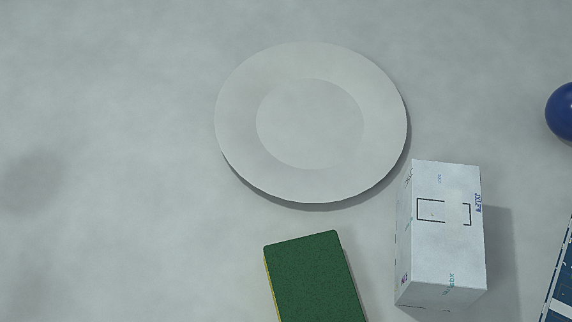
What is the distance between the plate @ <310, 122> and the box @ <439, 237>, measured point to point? 20.6 cm or so.
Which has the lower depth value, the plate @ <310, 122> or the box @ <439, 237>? That's the box.
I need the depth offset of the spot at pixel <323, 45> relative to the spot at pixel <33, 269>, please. About 12.4 cm further away.
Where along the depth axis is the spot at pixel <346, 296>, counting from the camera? Roughly 51.4 cm from the viewpoint.
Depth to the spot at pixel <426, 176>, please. Around 52.8 cm.
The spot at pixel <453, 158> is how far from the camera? 62.6 cm from the camera.
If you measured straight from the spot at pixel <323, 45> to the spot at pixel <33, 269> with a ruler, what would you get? Just about 39.3 cm.
